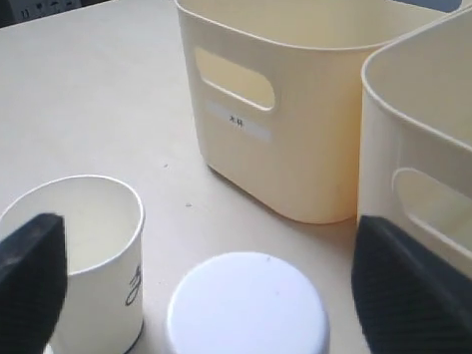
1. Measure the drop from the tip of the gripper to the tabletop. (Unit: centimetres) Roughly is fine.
16 cm.
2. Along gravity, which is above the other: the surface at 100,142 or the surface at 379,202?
The surface at 379,202.
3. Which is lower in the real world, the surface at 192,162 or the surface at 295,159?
The surface at 192,162.
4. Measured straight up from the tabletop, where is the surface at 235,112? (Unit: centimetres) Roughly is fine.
8 cm.
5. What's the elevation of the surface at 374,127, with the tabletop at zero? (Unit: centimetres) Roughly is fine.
13 cm.
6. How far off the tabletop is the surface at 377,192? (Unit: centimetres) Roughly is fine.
9 cm.
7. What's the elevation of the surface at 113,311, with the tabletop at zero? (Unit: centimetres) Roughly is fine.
4 cm.
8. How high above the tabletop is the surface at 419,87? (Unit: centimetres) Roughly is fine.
11 cm.
